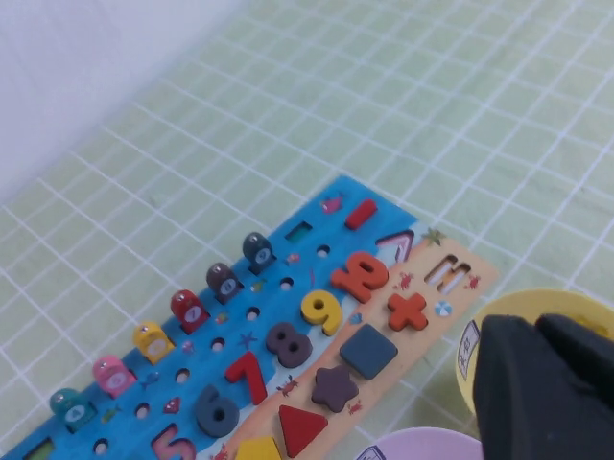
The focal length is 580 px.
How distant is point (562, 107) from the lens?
0.570 m

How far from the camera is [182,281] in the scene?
1.741ft

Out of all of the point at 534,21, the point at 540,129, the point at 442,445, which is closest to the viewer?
the point at 442,445

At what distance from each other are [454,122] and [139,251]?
0.336 metres

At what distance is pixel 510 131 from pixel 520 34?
159mm

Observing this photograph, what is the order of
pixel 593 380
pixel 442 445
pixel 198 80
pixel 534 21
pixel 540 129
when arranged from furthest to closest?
pixel 198 80 → pixel 534 21 → pixel 540 129 → pixel 442 445 → pixel 593 380

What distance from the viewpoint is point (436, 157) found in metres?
0.563

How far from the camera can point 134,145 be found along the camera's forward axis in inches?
26.34

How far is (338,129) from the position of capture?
61.7cm

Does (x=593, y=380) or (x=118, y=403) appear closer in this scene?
(x=593, y=380)

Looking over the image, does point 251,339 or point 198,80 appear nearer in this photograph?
point 251,339

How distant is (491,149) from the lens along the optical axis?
1.819 feet

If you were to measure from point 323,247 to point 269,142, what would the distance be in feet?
0.538

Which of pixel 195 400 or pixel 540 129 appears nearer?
pixel 195 400

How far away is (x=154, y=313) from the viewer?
0.514 metres

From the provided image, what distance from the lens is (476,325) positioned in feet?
1.325

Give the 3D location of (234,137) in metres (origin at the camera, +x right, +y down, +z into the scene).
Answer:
(-0.082, -0.109, 0.643)

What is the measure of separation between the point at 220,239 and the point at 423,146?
8.61 inches

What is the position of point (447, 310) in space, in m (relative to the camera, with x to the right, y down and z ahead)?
(0.108, 0.058, 0.455)

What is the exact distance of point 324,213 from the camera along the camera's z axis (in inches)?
21.37

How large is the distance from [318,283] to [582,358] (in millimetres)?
397

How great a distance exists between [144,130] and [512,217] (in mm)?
421

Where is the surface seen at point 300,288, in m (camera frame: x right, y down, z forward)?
(-0.007, 0.045, 0.494)
